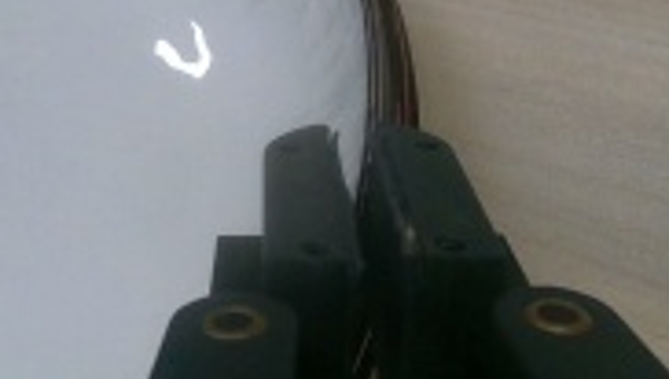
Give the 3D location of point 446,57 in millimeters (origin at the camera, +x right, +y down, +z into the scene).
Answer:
(23, -28, 166)

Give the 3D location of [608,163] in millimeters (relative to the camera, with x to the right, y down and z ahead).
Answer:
(49, -5, 149)

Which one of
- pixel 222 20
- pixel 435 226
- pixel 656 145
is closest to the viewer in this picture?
pixel 435 226

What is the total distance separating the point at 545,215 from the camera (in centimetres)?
15.1

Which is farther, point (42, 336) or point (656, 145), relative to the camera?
point (42, 336)

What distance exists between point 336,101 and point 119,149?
5.7cm

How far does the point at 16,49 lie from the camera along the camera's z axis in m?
0.189

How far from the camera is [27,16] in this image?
18.9cm

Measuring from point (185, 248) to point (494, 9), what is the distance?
80 millimetres

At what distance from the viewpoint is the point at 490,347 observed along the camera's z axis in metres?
0.072

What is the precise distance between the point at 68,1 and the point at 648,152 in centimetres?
13.2

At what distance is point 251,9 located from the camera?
0.164 meters

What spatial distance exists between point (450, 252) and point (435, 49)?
0.317 ft

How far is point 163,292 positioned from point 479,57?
0.080m

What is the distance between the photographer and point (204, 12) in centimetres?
17.0

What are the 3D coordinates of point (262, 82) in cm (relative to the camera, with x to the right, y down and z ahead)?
(-1.5, -2.2, 16.0)

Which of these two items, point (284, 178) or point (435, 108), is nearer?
point (284, 178)

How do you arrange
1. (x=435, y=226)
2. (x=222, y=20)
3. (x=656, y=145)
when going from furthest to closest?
1. (x=222, y=20)
2. (x=656, y=145)
3. (x=435, y=226)

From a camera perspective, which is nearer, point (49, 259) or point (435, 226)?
point (435, 226)

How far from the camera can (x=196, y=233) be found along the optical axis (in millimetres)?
161

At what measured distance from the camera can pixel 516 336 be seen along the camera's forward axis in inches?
2.74

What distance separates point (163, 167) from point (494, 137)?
2.68 inches

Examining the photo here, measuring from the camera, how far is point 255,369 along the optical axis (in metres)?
0.064
